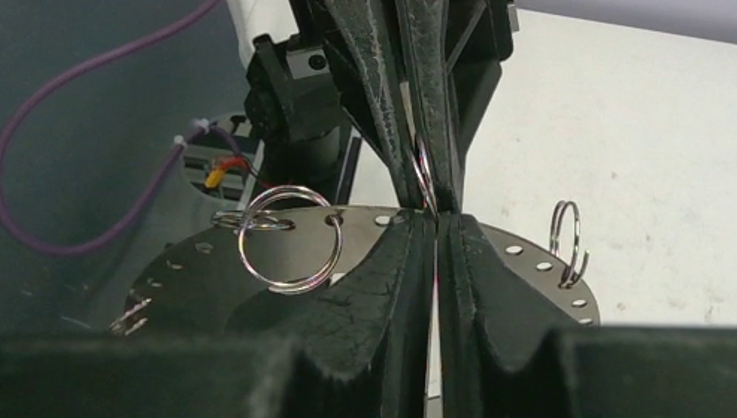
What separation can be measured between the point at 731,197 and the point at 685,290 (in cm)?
12.4

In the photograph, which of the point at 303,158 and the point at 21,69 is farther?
the point at 21,69

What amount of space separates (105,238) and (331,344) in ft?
1.667

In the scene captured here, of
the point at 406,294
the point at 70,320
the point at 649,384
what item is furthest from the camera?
the point at 70,320

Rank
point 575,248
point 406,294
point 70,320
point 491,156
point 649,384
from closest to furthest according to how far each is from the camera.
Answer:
1. point 649,384
2. point 406,294
3. point 70,320
4. point 575,248
5. point 491,156

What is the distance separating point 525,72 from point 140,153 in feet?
1.263

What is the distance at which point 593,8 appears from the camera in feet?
2.396

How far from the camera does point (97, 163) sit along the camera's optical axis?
58.6cm

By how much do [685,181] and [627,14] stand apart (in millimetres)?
244

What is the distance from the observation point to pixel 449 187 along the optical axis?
14.9 cm

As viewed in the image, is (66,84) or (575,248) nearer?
(575,248)

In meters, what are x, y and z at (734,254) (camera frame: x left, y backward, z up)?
(-0.331, -0.554, -0.042)

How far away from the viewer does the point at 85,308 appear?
51.5 cm

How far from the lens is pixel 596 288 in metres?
0.533

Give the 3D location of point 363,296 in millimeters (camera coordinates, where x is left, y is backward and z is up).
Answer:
(0, -96, -12)

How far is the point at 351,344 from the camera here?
0.078 m

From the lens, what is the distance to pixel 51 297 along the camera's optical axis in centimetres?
51.9

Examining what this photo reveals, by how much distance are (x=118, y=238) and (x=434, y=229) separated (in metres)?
0.456

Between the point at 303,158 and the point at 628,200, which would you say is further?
the point at 628,200

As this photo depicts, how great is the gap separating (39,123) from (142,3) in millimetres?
174

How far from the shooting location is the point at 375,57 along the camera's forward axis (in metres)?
0.154

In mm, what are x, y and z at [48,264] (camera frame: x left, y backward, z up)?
(243, -533, -41)

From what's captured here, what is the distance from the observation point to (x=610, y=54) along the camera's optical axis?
2.264ft
